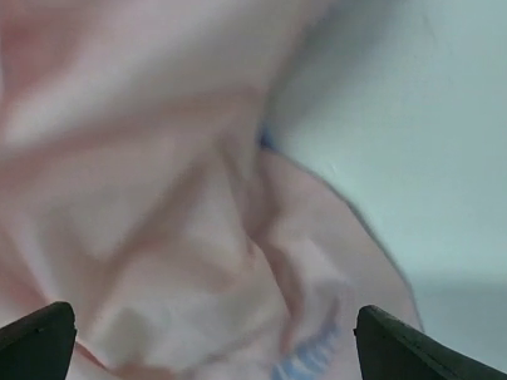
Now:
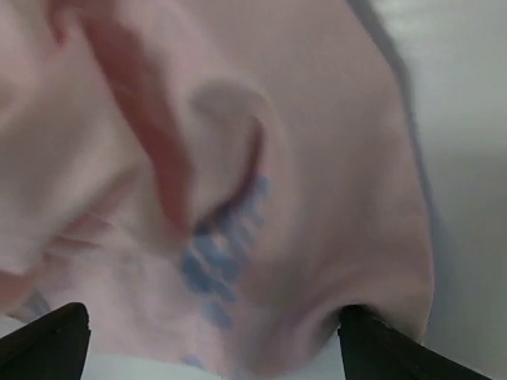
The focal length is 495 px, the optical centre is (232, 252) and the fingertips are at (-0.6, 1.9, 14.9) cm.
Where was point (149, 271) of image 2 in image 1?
[251, 378]
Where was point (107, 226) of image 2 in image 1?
[249, 345]
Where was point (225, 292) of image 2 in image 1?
out of view
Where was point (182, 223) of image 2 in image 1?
[284, 349]
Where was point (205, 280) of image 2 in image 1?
out of view
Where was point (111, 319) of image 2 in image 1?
out of view
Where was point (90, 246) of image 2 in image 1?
[220, 360]
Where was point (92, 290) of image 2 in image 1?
out of view
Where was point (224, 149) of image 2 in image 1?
[325, 312]
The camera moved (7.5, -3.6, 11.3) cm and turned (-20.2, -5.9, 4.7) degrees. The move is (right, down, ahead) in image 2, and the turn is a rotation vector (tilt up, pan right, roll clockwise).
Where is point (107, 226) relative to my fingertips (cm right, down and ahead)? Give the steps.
Match in image 1: (249, 345)
Lens distortion: small
Corrected for the turn = (249, 345) rotated by (20.2, 5.9, -4.7) degrees = (301, 165)
Disparity in x = 301 - 107 = 194 px
Pixels from centre = 301 - 232 = 69 px
Depth = (focal length * move right - pixels from centre * move ahead) / disparity = (495 * 7.5 - 69 * 11.3) / 194 = (3712.5 - 779.7) / 194 = 2932.8 / 194 = 15.1 cm
Right of the camera = (x - centre x) * depth / focal length = (107 - 232) * 15.1 / 495 = -3.8 cm
Down from the camera = (y - centre y) * depth / focal length = (226 - 252) * 15.1 / 495 = -0.8 cm
From the fingertips = (right, down, depth) - fingertips = (-3.8, -0.8, 15.1) - (-0.6, 1.9, 14.9) = (-3.2, -2.7, 0.2) cm
Would the fingertips close on that exact spot? no
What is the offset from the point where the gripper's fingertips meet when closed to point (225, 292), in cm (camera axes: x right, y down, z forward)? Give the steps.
Match in image 1: out of view, so can't triangulate
Depth by eye ≈ 15.9 cm
Right of the camera = (x - centre x) * depth / focal length = (225 - 232) * 15.9 / 495 = -0.2 cm
Down from the camera = (y - centre y) * depth / focal length = (292 - 252) * 15.9 / 495 = 1.3 cm
From the fingertips = (right, down, depth) - fingertips = (-0.2, 1.3, 15.9) - (-0.6, 1.9, 14.9) = (0.4, -0.6, 1.0) cm
Would the fingertips close on that exact spot? maybe
